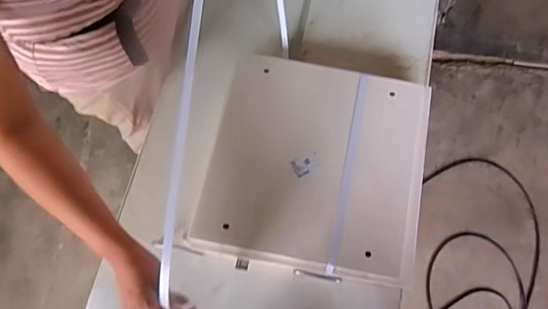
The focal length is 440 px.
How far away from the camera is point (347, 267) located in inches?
30.10

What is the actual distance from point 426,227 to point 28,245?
1431mm

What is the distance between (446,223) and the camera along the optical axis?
5.167 feet

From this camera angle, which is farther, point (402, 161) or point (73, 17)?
point (402, 161)

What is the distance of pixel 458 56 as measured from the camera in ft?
6.15

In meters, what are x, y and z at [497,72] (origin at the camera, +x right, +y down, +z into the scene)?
(0.975, -0.358, 1.839)

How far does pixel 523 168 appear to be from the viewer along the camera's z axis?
1.61 meters

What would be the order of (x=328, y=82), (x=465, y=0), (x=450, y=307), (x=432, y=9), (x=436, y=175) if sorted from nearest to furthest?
(x=328, y=82)
(x=432, y=9)
(x=450, y=307)
(x=436, y=175)
(x=465, y=0)

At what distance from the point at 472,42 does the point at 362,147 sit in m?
1.51

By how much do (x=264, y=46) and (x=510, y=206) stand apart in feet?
3.81

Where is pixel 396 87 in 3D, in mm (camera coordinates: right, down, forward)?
(246, -134, 865)

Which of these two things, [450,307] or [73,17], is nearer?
[73,17]

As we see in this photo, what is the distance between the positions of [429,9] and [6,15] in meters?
0.82

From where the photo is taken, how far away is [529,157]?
1.64 meters

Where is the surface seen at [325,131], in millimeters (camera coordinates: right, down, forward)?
(103, -44, 853)

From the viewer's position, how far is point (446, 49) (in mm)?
1963

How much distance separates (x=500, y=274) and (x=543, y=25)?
1157mm

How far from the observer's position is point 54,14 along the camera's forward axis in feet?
2.32

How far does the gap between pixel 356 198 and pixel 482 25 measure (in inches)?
64.38

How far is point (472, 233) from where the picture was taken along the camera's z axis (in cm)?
154.9

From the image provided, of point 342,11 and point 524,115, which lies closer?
point 342,11

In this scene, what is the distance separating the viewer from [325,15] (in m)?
1.05

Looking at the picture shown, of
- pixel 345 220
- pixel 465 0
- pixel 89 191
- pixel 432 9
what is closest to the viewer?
pixel 89 191
